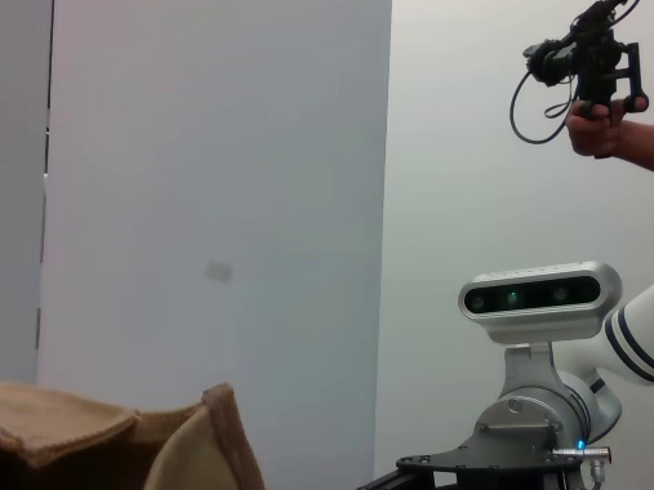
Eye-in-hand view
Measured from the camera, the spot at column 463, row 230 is 225.5 cm away.
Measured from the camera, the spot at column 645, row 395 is 232.1 cm away.
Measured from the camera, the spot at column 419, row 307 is 228.6 cm away.
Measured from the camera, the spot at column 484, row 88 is 224.8 cm away.
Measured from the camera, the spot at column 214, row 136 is 99.4 cm away.
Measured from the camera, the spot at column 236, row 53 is 100.3 cm away.
